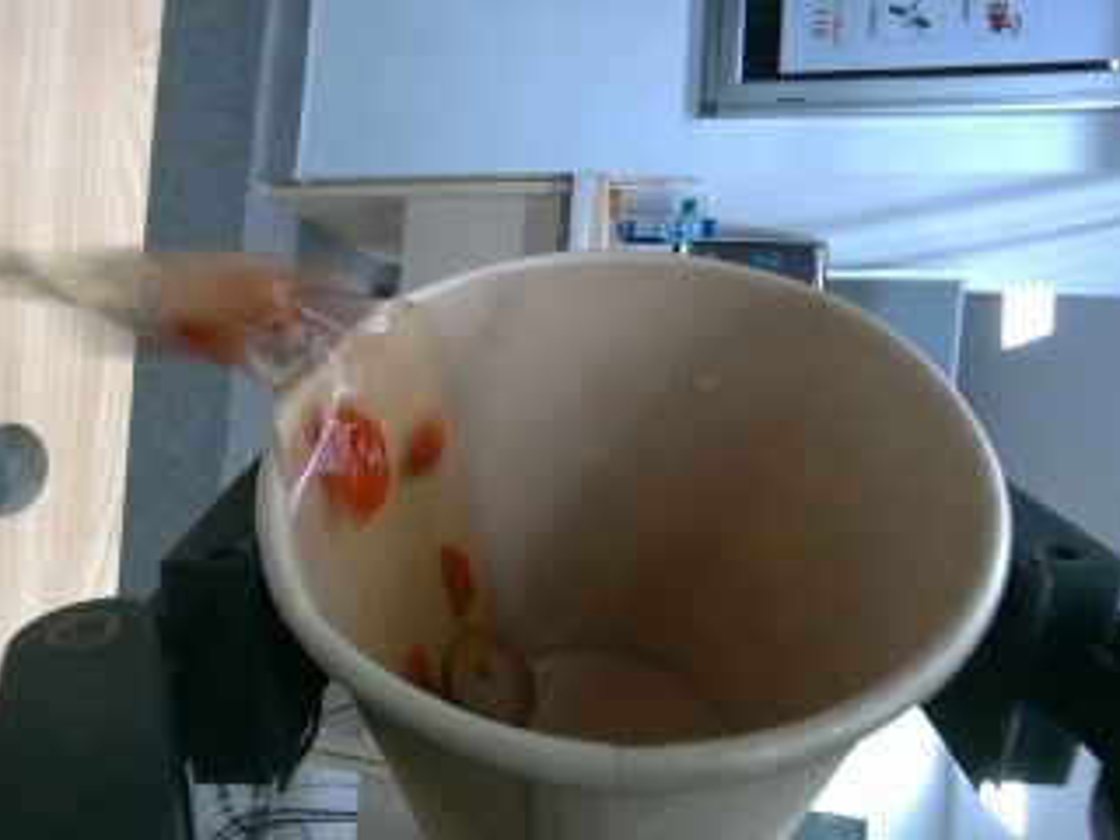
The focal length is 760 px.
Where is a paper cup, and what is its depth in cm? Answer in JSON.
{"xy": [701, 505], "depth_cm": 12.8}
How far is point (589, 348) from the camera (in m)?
0.116
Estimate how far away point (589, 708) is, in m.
0.145
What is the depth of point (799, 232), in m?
1.666
